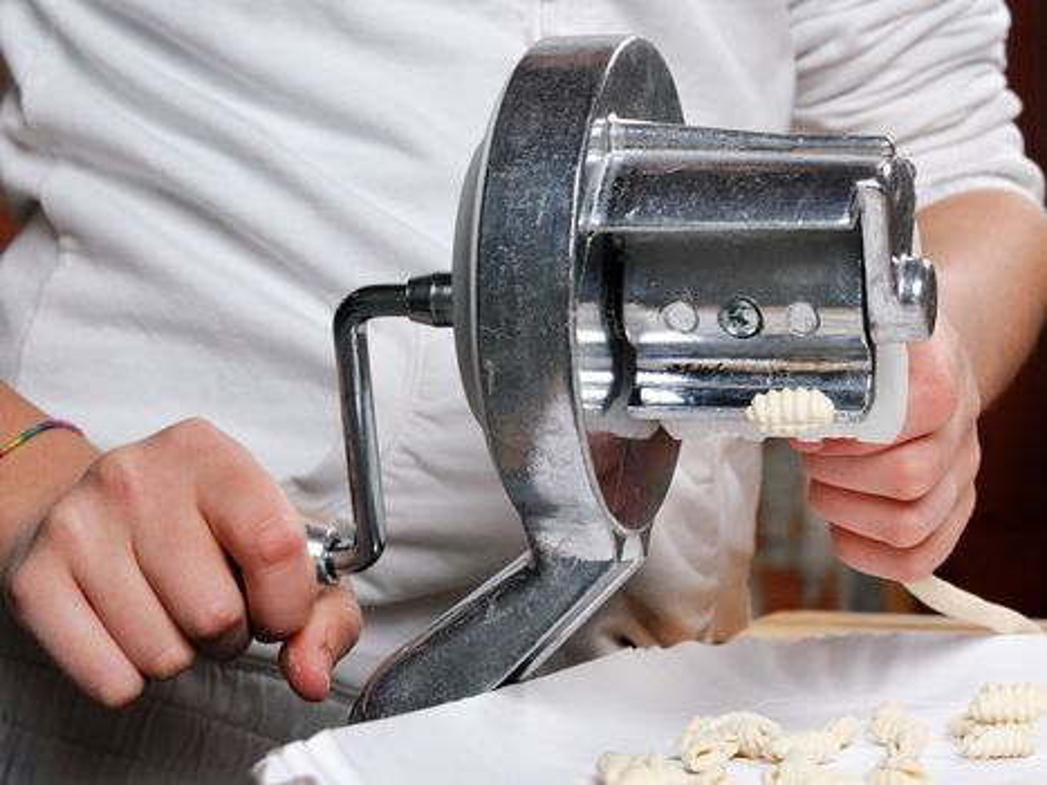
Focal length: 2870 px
Do you know how wide the pasta machine located at (x=626, y=335) is? In inches, please. Reply in plain English. -> 5.5 inches or so.
Give the depth of the dough piece on cloth located at (x=734, y=732) relative to the camera. In inches, please. Reply in plain English. -> The dough piece on cloth located at (x=734, y=732) sits about 35.0 inches away.
Give me the depth of the pasta machine located at (x=626, y=335). In inches, please. Reply in plain English. -> The depth is 33.0 inches.
From the image, estimate how long the pasta machine located at (x=626, y=335) really is. In inches, please. Reply in plain English. -> My estimate is 8.1 inches.
What does the dough piece on cloth located at (x=734, y=732) measure across? In inches, please. Reply in plain English. -> My estimate is 0.5 inches.
